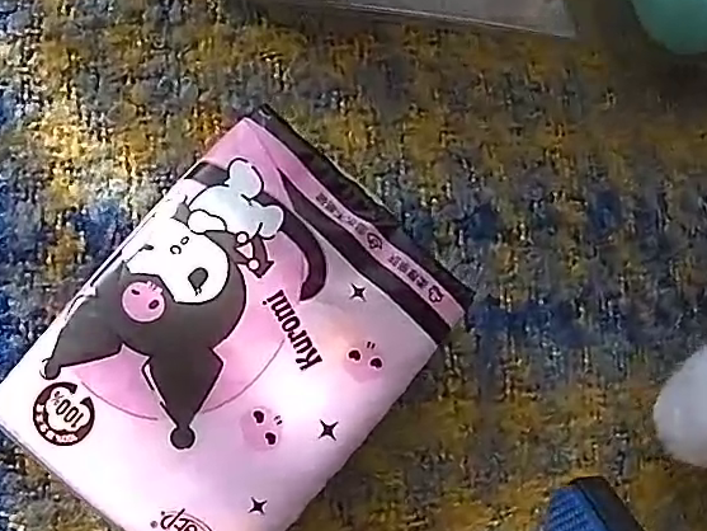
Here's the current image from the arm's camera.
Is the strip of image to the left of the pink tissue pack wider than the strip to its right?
no

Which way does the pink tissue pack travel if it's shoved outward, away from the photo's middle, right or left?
left

